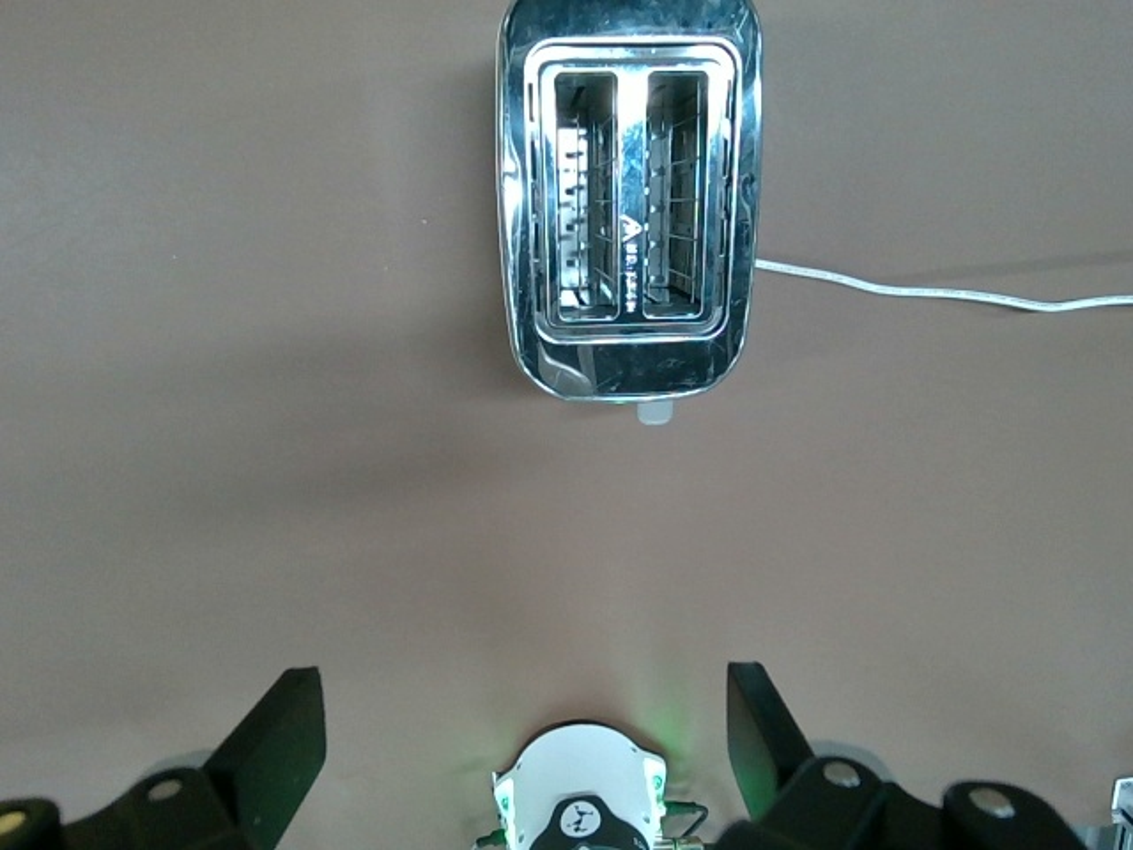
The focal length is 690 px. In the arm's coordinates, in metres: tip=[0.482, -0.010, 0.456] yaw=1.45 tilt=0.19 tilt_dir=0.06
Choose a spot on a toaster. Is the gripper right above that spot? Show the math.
Toaster: at (627, 195)
Where the gripper would land: (535, 341)
Error right in the picture ≈ 0.058 m
Error up in the picture ≈ 0.117 m
Picture right, in the arm's axes = (cos(yaw), sin(yaw)) = (cos(1.45), sin(1.45)) = (0.121, 0.993)
Picture up, in the arm's axes = (-sin(yaw), cos(yaw)) = (-0.993, 0.121)
Move = error right · picture right + error up · picture up = 0.058 · (0.121, 0.993) + 0.117 · (-0.993, 0.121) = (-0.109, 0.072) m
Target = tip + move = (0.482, -0.010) + (-0.109, 0.072) = (0.373, 0.062) m
Distance to move = √((-0.109)² + 0.072²) = 0.131 m
Lined up (within 0.02 m)? 0.131 ≥ 0.02, so no
